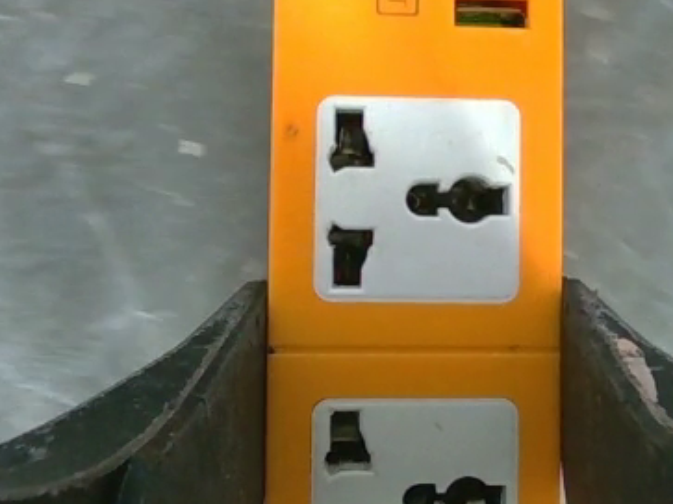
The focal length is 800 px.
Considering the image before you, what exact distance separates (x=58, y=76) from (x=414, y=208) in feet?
0.26

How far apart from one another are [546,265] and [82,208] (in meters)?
0.09

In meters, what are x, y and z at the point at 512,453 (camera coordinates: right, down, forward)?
(0.028, 0.032, 0.128)

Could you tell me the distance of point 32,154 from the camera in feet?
0.54

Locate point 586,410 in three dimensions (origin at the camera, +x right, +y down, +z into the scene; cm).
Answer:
(2.7, 1.7, 8.6)

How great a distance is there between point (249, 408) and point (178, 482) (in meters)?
0.02

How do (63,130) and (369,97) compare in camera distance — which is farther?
(63,130)

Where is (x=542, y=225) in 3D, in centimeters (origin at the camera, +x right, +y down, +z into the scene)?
(3.4, -0.4, 12.7)

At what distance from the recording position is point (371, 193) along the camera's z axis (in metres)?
0.13

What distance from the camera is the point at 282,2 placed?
0.13m

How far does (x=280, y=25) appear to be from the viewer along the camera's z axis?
0.13 meters

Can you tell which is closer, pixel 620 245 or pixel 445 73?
pixel 445 73

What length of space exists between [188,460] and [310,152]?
6.4 cm

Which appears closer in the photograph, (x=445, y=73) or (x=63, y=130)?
(x=445, y=73)

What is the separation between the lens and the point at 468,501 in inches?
5.10

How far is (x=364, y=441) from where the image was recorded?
0.13m

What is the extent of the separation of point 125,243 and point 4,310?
2.6 cm

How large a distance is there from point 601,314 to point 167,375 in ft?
0.20

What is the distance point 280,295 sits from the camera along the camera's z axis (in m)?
0.13

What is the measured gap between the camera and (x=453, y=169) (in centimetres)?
12.8

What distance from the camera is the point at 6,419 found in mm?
164
